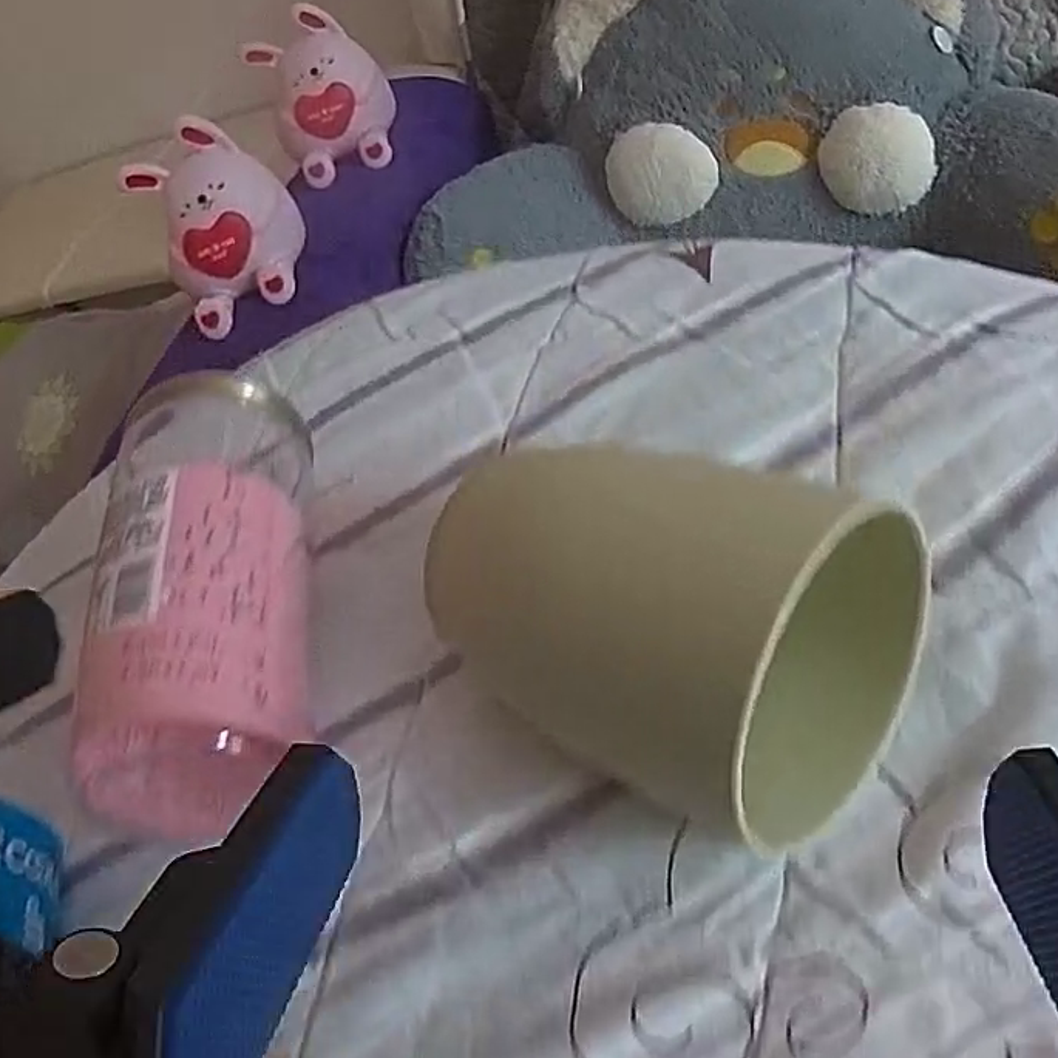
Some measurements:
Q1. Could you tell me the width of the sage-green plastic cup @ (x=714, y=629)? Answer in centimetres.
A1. 7.0 cm

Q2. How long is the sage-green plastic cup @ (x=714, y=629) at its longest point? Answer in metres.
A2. 0.120 m

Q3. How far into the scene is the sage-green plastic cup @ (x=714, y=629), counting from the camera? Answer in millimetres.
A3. 172 mm

